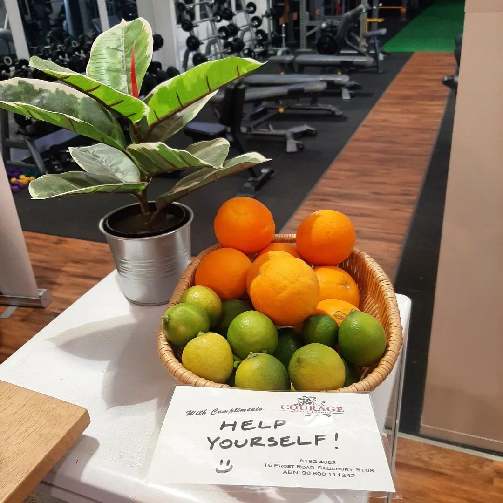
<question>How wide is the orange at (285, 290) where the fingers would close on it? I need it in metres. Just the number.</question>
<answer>0.077</answer>
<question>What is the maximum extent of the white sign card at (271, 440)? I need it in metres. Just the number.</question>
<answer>0.218</answer>
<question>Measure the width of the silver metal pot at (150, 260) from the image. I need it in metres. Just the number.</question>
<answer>0.131</answer>
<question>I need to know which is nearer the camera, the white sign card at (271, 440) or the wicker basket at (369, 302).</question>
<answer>white sign card</answer>
